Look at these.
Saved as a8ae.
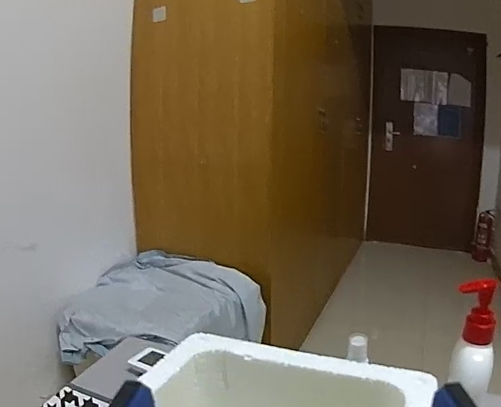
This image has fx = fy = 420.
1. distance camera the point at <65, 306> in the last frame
129 cm
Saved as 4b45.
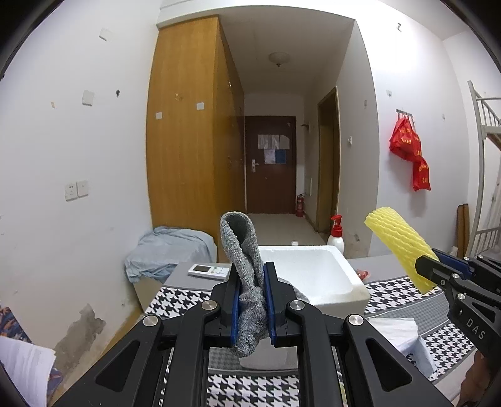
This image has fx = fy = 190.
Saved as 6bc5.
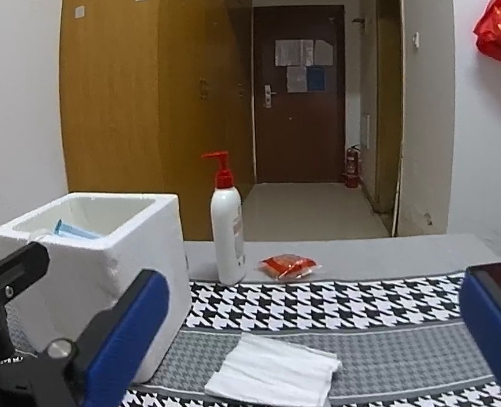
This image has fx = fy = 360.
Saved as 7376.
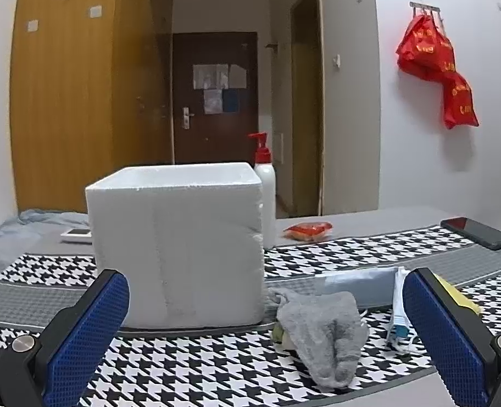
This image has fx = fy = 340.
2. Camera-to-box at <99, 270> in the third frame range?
29 cm
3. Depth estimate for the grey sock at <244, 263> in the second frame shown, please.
10 cm
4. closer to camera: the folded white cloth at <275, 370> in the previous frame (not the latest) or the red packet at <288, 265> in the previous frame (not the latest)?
the folded white cloth
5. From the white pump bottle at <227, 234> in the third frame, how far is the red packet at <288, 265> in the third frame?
11 cm
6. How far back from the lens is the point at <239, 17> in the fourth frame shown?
366 cm
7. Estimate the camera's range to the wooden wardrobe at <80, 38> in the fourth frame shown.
132 cm
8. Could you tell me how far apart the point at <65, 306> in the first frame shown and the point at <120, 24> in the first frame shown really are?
105 cm
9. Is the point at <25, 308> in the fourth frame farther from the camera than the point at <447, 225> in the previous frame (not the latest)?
no
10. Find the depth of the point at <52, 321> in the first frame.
123 cm
